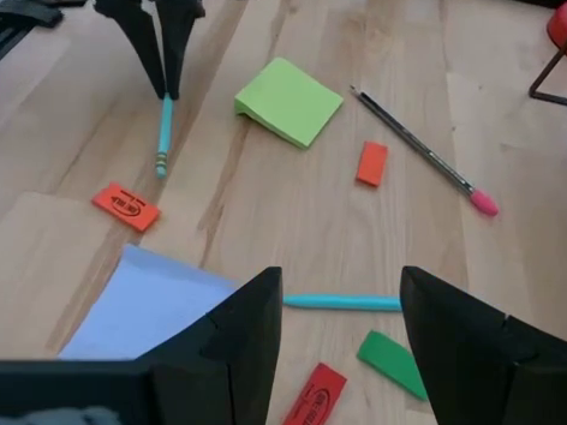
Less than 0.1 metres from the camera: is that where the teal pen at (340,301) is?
No
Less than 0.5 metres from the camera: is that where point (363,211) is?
Yes
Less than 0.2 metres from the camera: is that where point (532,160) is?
No
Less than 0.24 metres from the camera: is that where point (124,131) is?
No
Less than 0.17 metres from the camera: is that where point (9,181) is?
No
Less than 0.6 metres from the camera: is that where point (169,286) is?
Yes
